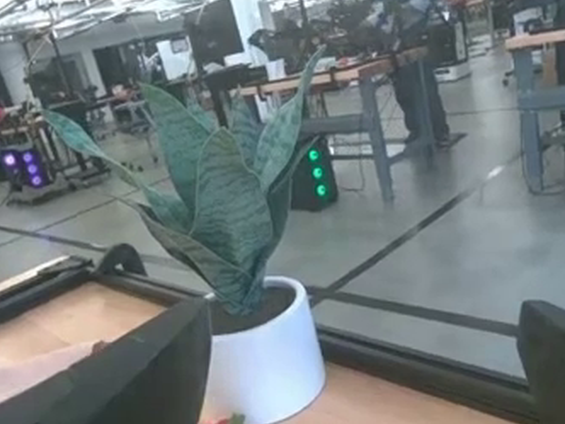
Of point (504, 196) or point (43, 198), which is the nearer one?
point (504, 196)

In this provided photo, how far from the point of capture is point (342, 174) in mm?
3839

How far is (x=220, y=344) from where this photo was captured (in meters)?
0.375

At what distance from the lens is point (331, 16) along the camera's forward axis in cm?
360.9

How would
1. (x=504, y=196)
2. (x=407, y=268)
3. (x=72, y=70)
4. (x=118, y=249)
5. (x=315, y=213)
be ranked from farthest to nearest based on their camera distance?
(x=72, y=70) > (x=315, y=213) > (x=504, y=196) > (x=407, y=268) > (x=118, y=249)

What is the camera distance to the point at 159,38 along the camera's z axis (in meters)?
4.568

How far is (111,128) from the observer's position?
4.416 metres

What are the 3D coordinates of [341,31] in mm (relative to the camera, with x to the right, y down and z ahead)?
(372, -1116, 3513)

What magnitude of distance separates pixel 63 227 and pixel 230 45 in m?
1.523

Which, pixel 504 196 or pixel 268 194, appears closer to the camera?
pixel 268 194

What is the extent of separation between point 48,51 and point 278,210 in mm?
4554

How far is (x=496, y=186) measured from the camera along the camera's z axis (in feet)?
9.856

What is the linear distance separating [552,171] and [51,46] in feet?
11.912

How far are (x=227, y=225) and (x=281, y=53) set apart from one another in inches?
127.36

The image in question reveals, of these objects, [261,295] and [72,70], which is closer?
[261,295]

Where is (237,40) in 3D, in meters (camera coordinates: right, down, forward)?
(-0.268, -1.051, 3.522)

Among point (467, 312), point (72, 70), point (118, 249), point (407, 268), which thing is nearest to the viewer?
point (118, 249)

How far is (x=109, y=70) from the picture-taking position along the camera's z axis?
4404mm

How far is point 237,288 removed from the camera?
1.261ft

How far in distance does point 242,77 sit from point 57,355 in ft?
10.050

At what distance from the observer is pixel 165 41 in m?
4.467

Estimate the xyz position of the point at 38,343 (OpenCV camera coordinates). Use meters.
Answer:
(-0.268, 0.145, 0.629)

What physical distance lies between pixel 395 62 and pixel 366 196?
0.813 metres
